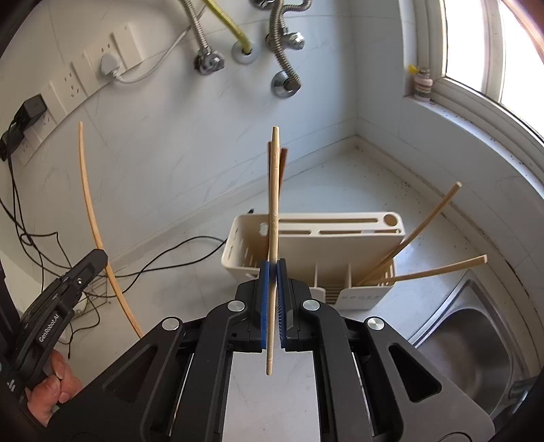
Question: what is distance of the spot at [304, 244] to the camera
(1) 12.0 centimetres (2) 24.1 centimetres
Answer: (2)

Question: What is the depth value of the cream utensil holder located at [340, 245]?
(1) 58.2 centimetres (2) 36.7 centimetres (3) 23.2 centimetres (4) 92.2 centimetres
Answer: (3)

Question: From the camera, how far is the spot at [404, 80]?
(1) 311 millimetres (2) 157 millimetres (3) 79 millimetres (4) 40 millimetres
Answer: (1)

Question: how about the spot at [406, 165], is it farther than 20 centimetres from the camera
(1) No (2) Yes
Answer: (2)

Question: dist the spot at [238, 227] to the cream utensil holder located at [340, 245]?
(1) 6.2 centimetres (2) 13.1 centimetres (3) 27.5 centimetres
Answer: (2)

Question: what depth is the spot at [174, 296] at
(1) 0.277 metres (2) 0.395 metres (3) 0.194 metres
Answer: (2)

